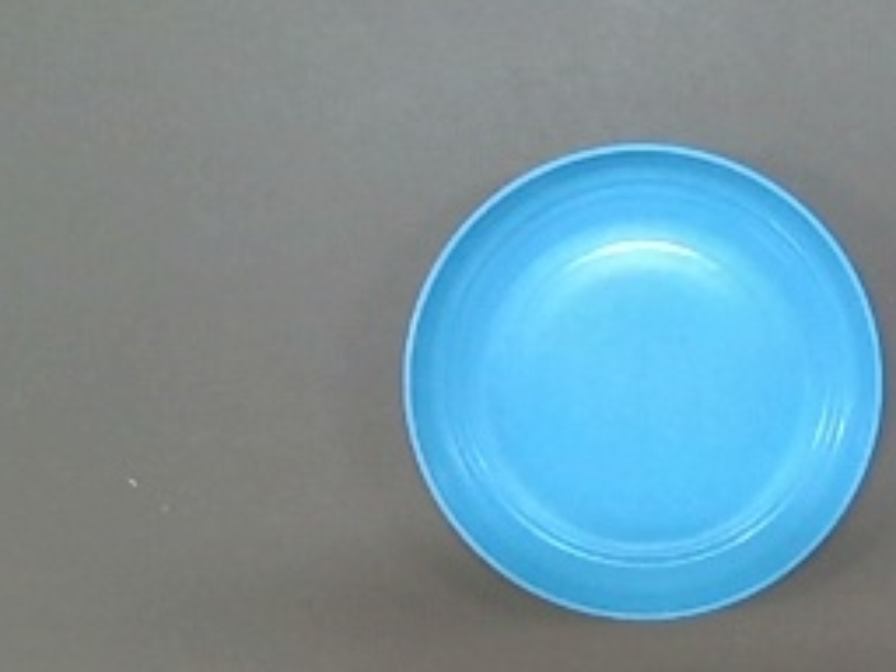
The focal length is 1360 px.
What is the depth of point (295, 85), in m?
0.563
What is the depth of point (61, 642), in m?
0.604
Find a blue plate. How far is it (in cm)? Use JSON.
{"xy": [645, 351], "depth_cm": 57.7}
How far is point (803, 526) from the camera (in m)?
0.572
